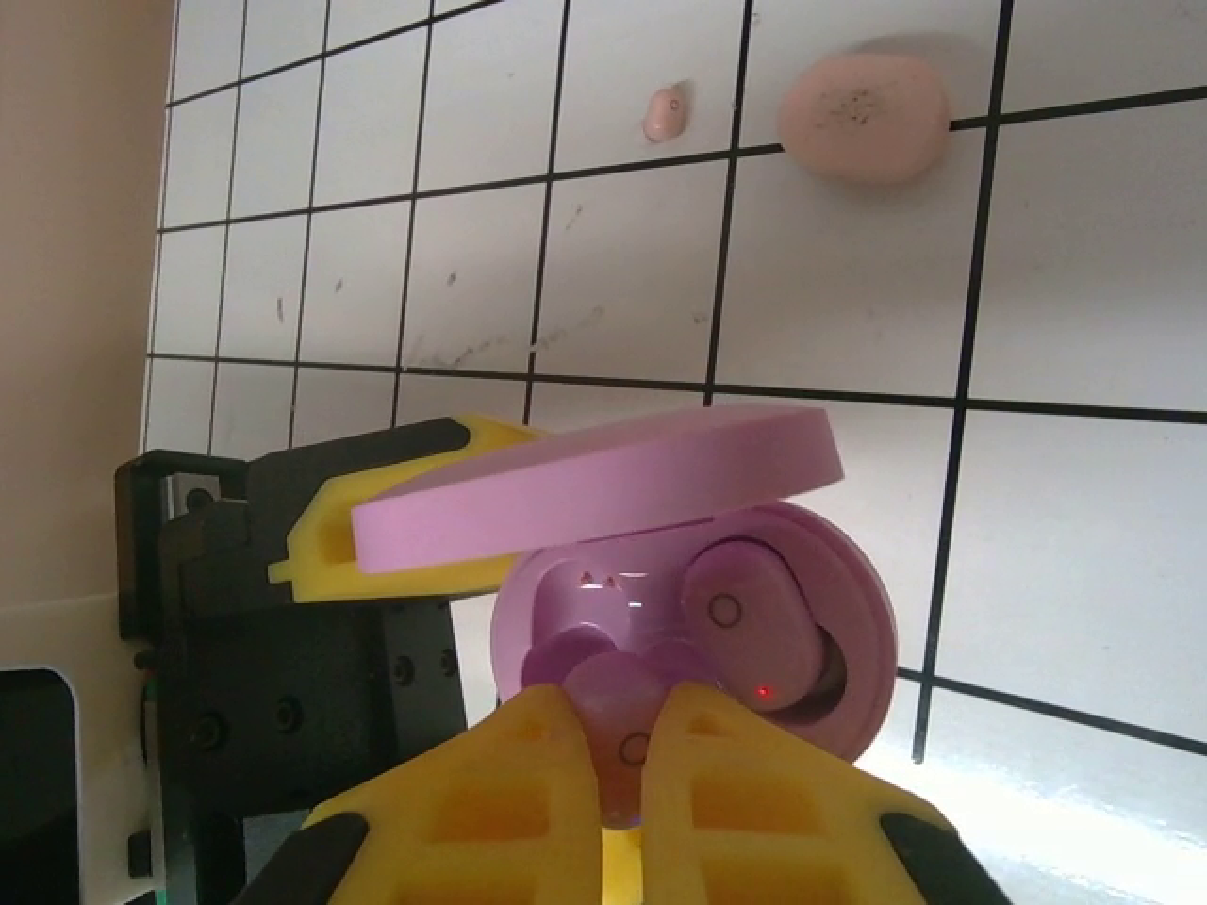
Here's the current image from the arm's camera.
Between the pink case and the pink bud, what's closest to the camera? Answer: The pink case.
Exceeds 30 millimetres in width: the pink case? Answer yes or no. Answer: Yes.
